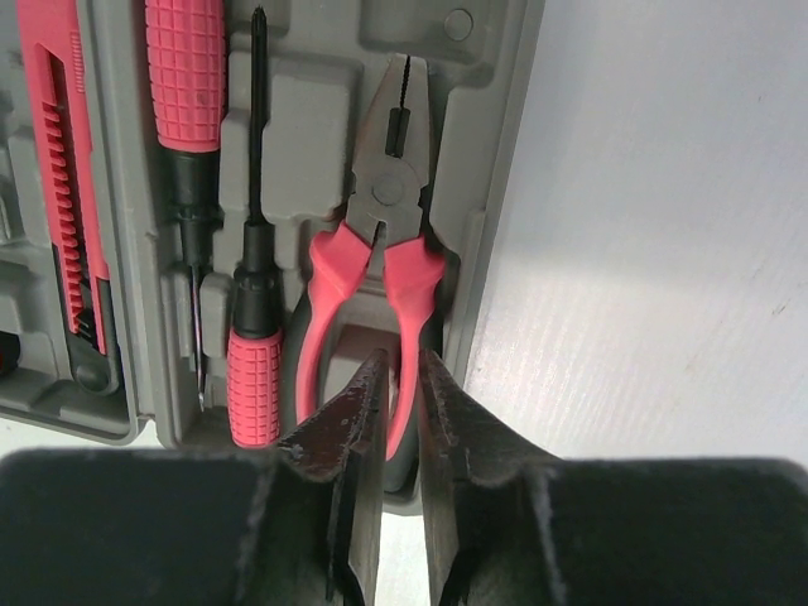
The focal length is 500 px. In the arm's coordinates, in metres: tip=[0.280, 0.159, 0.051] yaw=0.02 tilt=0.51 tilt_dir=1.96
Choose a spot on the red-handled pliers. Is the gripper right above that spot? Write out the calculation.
Red-handled pliers: at (392, 158)
Spot straight below the gripper: (410, 335)
Error right in the image ~ -0.008 m
Error up in the image ~ 0.055 m
Image right, in the arm's axes = (cos(yaw), sin(yaw)) = (cos(0.02), sin(0.02)) = (1.000, 0.020)
Image up, in the arm's axes = (-sin(yaw), cos(yaw)) = (-0.020, 1.000)
Move = error right * image right + error up * image up = -0.008 * (1.000, 0.020) + 0.055 * (-0.020, 1.000) = (-0.009, 0.055) m
New position = tip + move = (0.280, 0.159) + (-0.009, 0.055) = (0.271, 0.214) m
Distance to move = sqrt((-0.009)**2 + 0.055**2) = 0.056 m
Lined up (within 0.02 m)? 0.056 >= 0.02, so no
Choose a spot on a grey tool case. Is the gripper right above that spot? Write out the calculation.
Grey tool case: at (332, 47)
Spot straight below the gripper: (410, 335)
Error right in the image ~ -0.027 m
Error up in the image ~ 0.086 m
Image right, in the arm's axes = (cos(yaw), sin(yaw)) = (cos(0.02), sin(0.02)) = (1.000, 0.020)
Image up, in the arm's axes = (-sin(yaw), cos(yaw)) = (-0.020, 1.000)
Move = error right * image right + error up * image up = -0.027 * (1.000, 0.020) + 0.086 * (-0.020, 1.000) = (-0.029, 0.085) m
New position = tip + move = (0.280, 0.159) + (-0.029, 0.085) = (0.251, 0.244) m
Distance to move = sqrt((-0.029)**2 + 0.085**2) = 0.090 m
Lined up (within 0.02 m)? 0.090 >= 0.02, so no
